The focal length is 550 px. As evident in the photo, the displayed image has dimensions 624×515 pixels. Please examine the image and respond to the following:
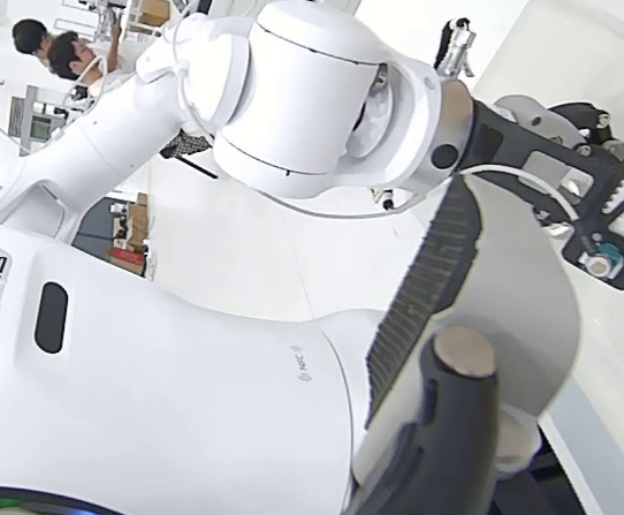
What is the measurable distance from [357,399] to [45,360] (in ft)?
0.873

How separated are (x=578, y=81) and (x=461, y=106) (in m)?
0.227

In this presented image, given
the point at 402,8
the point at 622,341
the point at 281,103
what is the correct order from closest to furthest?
1. the point at 281,103
2. the point at 622,341
3. the point at 402,8

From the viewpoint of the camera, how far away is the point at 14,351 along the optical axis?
36.2 cm

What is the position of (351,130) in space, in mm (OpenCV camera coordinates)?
(20, -72, 321)

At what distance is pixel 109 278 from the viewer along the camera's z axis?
47.3 cm

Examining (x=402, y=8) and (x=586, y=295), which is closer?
(x=586, y=295)

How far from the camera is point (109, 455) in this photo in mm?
384

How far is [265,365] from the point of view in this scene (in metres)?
0.494

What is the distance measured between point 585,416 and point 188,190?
3926 mm

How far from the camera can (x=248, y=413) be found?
46.0 cm

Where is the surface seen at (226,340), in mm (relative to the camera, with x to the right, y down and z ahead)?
(-80, 73, 494)

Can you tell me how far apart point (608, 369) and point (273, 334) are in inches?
10.27

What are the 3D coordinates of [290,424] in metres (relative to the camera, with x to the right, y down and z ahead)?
(-0.023, 0.136, 0.474)

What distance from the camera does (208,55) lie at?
0.983 ft

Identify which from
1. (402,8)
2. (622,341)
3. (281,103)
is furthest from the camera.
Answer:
(402,8)

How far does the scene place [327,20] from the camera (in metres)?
0.286

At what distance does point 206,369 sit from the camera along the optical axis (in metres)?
0.462

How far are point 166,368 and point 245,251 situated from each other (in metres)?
2.610

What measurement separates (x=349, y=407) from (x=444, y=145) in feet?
0.867

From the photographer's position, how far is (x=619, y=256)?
0.296m

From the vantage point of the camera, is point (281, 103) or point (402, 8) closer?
point (281, 103)
